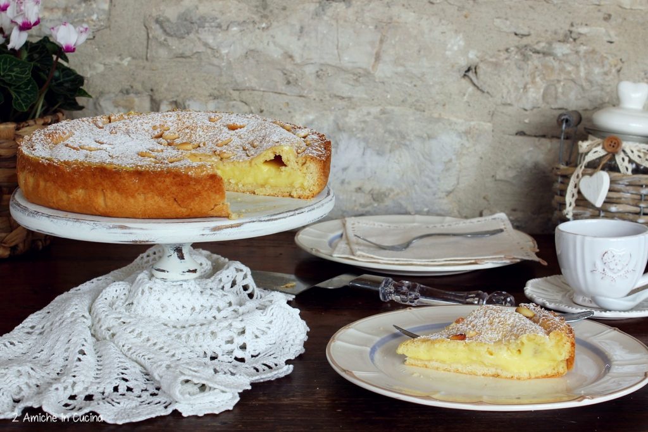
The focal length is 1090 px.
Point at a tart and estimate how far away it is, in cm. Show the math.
Location: (169, 162)
Endpoints: (17, 167), (328, 157)
Size in pixels = √((328 − 17)² + (167 − 157)²) = 311 px
Real size ≈ 27.3 cm
Depth = focal length × real size / size in pixels = 1090 × 27.3 / 311 = 95.7 cm
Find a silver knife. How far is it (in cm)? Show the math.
Location: (384, 290)
Endpoints: (252, 276), (514, 301)
Size in pixels = √((514 − 252)² + (301 − 276)²) = 263 px
Real size ≈ 22.9 cm
Depth = focal length × real size / size in pixels = 1090 × 22.9 / 263 = 94.9 cm
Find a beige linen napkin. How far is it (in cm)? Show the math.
Location: (435, 244)
Endpoints: (338, 242), (536, 246)
Size in pixels = √((536 − 338)² + (246 − 242)²) = 198 px
Real size ≈ 19.8 cm
Depth = focal length × real size / size in pixels = 1090 × 19.8 / 198 = 109.0 cm
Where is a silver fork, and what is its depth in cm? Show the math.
Location: (565, 316)
Endpoints: (394, 327), (592, 314)
Size in pixels = √((592 − 394)² + (327 − 314)²) = 198 px
Real size ≈ 15.3 cm
Depth = focal length × real size / size in pixels = 1090 × 15.3 / 198 = 84.2 cm
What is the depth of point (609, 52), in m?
1.198
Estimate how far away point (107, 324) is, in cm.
85.8
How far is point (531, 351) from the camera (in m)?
0.775
